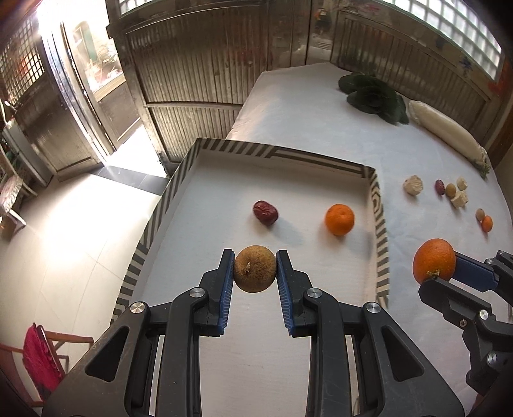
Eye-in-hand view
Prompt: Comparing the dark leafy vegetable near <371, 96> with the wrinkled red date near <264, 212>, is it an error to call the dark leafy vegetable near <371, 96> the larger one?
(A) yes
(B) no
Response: (B)

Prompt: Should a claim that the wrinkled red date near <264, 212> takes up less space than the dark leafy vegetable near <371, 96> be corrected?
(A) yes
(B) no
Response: (B)

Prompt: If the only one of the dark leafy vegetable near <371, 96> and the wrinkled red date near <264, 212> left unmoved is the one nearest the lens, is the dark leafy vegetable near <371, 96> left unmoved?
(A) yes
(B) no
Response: (B)

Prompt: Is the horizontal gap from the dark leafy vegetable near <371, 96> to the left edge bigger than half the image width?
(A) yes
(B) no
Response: (A)

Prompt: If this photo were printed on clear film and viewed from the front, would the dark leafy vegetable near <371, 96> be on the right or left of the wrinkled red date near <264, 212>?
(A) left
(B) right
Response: (B)

